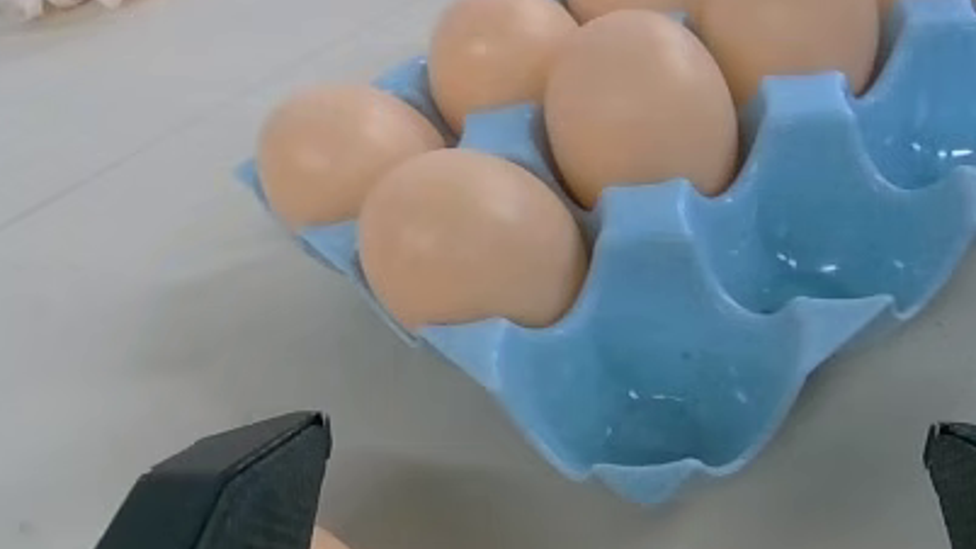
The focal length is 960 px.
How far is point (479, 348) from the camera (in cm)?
16.2
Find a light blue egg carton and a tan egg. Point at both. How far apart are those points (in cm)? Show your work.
Light blue egg carton: at (717, 300), depth ≈ 17.0 cm
Tan egg: at (328, 142), depth ≈ 19.6 cm
Gap across the image ≈ 8.3 cm
Depth gap = 19.6 - 17.0 = 2.6 cm
Total distance = √(gap across the image² + depth gap²) = √(8.3² + 2.6²) = 8.7 cm
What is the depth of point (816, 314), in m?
0.161
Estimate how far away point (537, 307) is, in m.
0.177
